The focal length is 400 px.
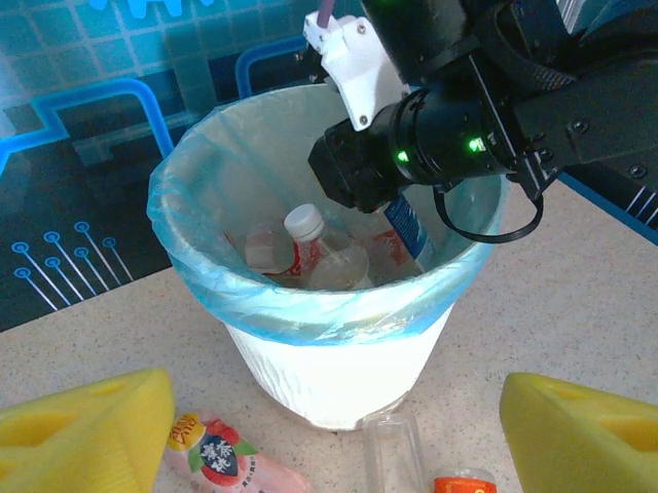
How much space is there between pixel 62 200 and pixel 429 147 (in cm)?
46.8

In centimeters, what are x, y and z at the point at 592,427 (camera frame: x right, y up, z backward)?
(4.3, -2.9, -6.4)

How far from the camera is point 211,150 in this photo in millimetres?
352

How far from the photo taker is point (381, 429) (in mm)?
413

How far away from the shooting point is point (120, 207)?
53.3 cm

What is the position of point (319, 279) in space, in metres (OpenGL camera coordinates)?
(-0.009, -0.032, -0.377)

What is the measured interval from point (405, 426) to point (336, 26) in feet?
1.223

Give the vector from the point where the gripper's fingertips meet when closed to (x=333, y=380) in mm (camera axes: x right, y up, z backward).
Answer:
(3, -75, -232)

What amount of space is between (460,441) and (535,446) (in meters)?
0.428

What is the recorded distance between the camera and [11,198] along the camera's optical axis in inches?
18.09

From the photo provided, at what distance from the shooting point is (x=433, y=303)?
0.813ft

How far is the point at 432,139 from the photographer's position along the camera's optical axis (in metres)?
0.217

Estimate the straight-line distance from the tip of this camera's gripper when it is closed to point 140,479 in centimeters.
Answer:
4.4

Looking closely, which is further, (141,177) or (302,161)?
(141,177)

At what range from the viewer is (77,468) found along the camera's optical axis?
2.42 inches

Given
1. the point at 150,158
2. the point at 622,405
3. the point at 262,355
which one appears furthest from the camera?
the point at 150,158

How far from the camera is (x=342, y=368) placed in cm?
30.3

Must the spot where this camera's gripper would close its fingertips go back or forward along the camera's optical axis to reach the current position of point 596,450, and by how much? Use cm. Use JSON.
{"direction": "back", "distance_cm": 3.3}

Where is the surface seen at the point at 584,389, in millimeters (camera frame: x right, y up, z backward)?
(51, -29, -79)

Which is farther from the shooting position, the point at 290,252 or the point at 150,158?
the point at 150,158

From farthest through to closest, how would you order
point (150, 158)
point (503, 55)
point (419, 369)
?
point (150, 158), point (419, 369), point (503, 55)

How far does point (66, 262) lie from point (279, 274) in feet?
1.148

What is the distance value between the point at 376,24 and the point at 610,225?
0.661 m

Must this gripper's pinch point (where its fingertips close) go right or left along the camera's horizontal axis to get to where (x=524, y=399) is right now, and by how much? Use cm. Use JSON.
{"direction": "right", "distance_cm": 3.9}

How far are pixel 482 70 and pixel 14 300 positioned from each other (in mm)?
637

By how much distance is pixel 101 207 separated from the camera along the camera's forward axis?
20.44 inches

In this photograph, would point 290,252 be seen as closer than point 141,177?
Yes
